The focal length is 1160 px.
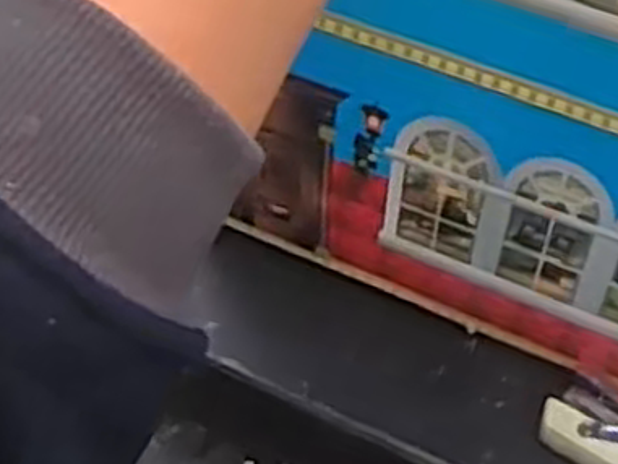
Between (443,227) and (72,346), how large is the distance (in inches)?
14.64

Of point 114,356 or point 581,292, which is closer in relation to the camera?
point 114,356

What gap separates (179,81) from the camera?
279mm

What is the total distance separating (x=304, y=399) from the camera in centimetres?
66.1

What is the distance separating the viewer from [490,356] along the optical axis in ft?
2.168

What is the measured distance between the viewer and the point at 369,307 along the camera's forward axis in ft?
2.235

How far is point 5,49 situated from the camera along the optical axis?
27.7cm

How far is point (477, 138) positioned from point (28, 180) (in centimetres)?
33.0

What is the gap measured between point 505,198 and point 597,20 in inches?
4.92

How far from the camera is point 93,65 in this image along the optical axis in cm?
27.4

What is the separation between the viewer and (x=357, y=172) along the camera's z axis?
2.016ft

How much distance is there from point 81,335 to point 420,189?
0.356 m

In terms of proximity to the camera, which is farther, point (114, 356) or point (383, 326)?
point (383, 326)

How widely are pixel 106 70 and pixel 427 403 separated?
414 mm

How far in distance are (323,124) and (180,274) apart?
306 mm

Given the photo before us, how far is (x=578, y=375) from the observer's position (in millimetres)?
640

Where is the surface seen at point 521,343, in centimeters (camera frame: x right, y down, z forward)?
(12.2, 6.4, 65.7)

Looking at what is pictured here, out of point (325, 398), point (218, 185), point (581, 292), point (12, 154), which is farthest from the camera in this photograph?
point (325, 398)

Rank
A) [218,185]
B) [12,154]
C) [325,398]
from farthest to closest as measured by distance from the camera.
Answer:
[325,398] → [218,185] → [12,154]

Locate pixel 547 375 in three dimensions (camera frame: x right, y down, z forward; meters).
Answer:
(0.135, 0.082, 0.649)

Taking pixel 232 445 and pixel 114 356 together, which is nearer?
pixel 114 356

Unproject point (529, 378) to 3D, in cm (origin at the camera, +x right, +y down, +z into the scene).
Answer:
(12.5, 8.3, 65.0)

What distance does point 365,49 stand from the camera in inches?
21.99
